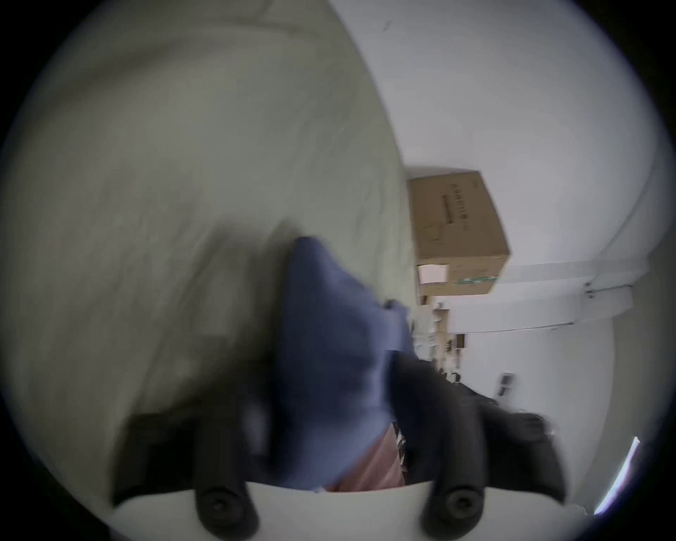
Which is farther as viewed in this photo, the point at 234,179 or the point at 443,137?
the point at 443,137

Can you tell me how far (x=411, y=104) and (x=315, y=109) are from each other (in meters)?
0.94

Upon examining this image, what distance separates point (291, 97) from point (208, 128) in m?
0.10

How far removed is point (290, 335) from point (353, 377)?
0.112 ft

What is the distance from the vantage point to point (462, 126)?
2.407ft

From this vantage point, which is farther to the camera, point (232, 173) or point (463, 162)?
point (463, 162)

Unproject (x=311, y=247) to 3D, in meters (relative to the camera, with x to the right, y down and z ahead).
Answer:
(-0.014, -0.013, 0.105)

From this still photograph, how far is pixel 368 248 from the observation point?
0.881ft

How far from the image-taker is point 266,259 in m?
0.10

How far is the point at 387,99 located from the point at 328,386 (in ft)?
3.65

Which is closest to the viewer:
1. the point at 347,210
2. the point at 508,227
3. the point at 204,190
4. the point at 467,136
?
the point at 204,190

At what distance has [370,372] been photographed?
80 mm

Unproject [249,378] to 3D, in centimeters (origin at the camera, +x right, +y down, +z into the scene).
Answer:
(-3.8, 4.6, 7.2)

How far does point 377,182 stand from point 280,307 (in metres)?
0.35

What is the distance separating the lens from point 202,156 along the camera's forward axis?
0.06 metres

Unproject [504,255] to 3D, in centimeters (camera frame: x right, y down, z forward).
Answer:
(79.1, -7.4, 73.7)

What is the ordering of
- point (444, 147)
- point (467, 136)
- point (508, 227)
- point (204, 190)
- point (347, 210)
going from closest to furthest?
1. point (204, 190)
2. point (347, 210)
3. point (467, 136)
4. point (444, 147)
5. point (508, 227)

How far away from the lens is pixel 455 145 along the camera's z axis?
2.819 feet

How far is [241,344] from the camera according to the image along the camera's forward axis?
78 mm

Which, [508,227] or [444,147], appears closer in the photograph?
[444,147]

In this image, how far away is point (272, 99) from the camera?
0.10 metres

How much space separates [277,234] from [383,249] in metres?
0.28

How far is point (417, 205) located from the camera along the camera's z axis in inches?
41.19
